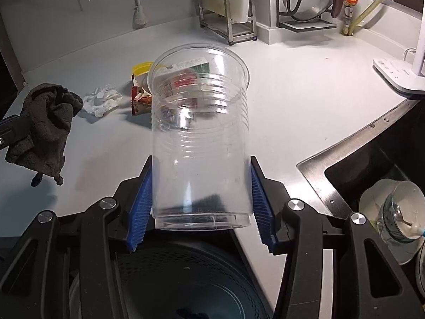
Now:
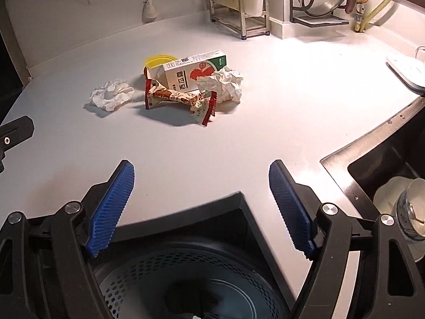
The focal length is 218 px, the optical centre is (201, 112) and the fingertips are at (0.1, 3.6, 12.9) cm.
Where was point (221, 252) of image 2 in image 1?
[203, 252]
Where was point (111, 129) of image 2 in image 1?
[100, 134]
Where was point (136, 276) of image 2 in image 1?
[124, 275]
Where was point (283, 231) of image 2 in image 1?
[254, 230]
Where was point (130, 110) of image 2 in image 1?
[118, 116]
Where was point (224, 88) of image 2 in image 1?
[205, 95]
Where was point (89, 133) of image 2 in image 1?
[80, 138]
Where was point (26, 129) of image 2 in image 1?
[20, 129]
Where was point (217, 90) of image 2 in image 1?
[199, 97]
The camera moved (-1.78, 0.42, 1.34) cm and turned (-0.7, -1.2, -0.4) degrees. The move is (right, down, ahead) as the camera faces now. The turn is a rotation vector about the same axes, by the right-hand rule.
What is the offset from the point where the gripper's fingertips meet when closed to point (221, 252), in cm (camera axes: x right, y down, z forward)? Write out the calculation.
Match in image 1: (203, 252)
Lens distortion: too large to triangulate
Depth by eye ~ 21.1 cm
Right of the camera ~ 2.2 cm
Down from the camera ~ 16.0 cm
Offset = (right, down, depth) - fingertips = (2.2, 16.0, 21.1) - (0.1, 3.6, 12.9) = (2.1, 12.4, 8.2) cm
Would the fingertips close on that exact spot? no
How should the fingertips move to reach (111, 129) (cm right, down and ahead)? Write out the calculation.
Match in image 1: (100, 134)
Lens distortion: too large to triangulate
Depth by eye ~ 30.3 cm
Right of the camera ~ -13.4 cm
Down from the camera ~ 2.5 cm
Offset = (right, down, depth) - fingertips = (-13.4, 2.5, 30.3) - (0.1, 3.6, 12.9) = (-13.5, -1.1, 17.4) cm
Would the fingertips close on that exact spot? no
